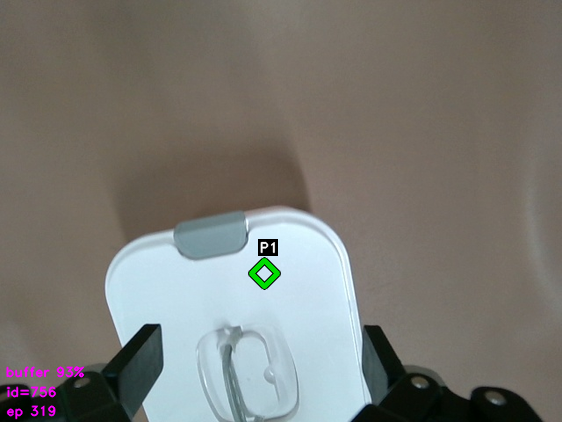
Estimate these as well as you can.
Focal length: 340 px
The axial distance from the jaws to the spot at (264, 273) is 15.1 cm.
